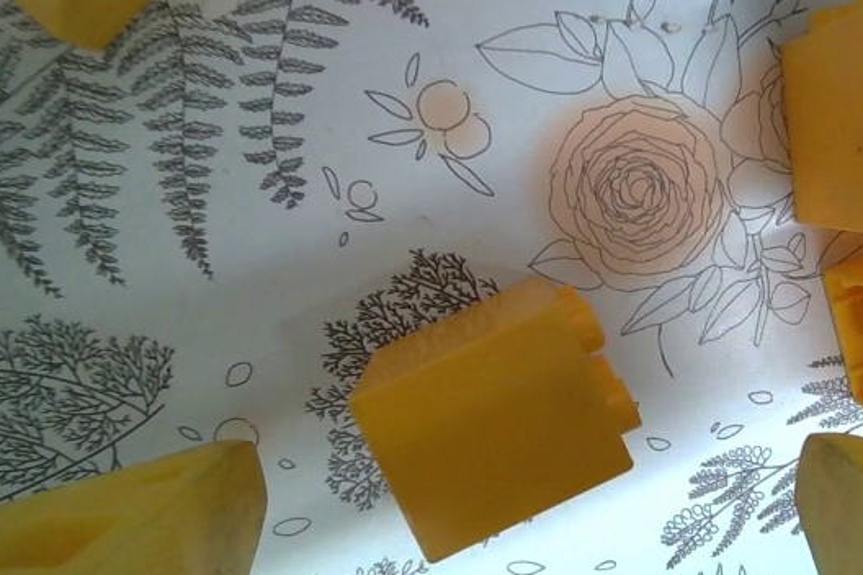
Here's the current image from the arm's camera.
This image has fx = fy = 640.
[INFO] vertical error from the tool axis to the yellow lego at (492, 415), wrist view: up 0.4 centimeters
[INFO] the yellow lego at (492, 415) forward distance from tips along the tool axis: 0.6 centimeters
